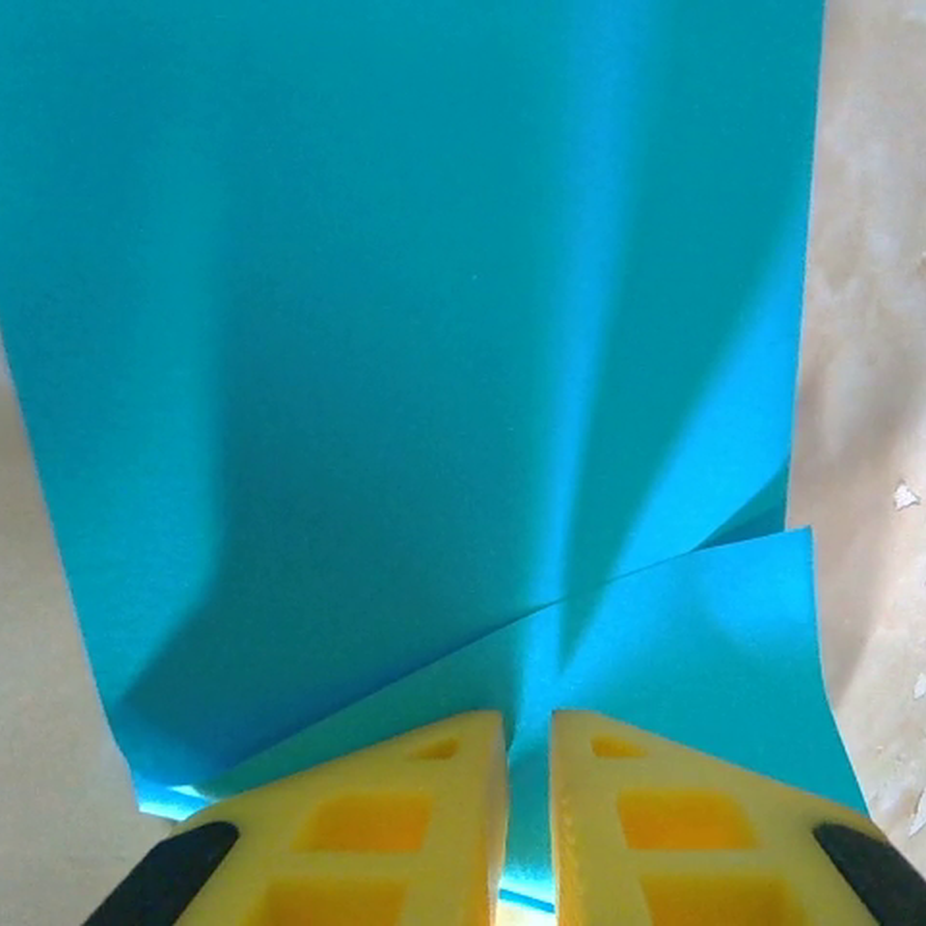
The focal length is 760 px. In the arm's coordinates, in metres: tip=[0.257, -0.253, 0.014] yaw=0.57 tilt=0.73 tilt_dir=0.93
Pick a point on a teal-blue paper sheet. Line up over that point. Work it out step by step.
Teal-blue paper sheet: pixel (398, 303)
Where the gripper would land: (509, 737)
Error right in the image ≈ -0.014 m
Error up in the image ≈ 0.053 m
Image right, in the arm's axes = (cos(yaw), sin(yaw)) = (cos(0.57), sin(0.57)) = (0.842, 0.540)
Image up, in the arm's axes = (-sin(yaw), cos(yaw)) = (-0.540, 0.842)
Move = error right · image right + error up · image up = -0.014 · (0.842, 0.540) + 0.053 · (-0.540, 0.842) = (-0.040, 0.037) m
Target = tip + move = (0.257, -0.253) + (-0.040, 0.037) = (0.217, -0.216) m
Length of the move = √((-0.040)² + 0.037²) = 0.054 m
Lined up already (within 0.02 m)? 0.054 ≥ 0.02, so no
